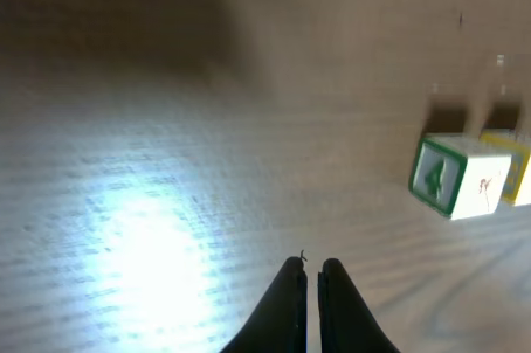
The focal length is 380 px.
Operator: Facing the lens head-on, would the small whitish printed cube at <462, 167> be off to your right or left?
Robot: Left.
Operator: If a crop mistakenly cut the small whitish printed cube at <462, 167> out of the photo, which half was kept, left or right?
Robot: Left.
